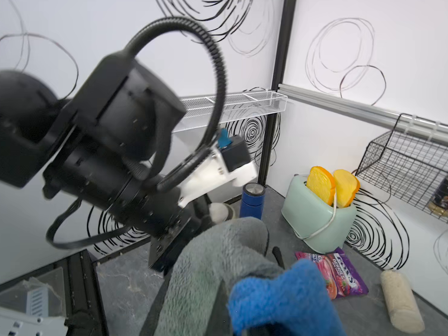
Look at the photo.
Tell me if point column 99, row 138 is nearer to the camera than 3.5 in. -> no
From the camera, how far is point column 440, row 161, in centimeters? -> 44.9
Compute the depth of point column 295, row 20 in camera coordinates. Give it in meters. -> 0.683
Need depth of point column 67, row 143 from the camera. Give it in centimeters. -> 17.4
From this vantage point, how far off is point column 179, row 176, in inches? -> 7.6
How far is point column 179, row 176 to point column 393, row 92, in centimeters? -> 61.1
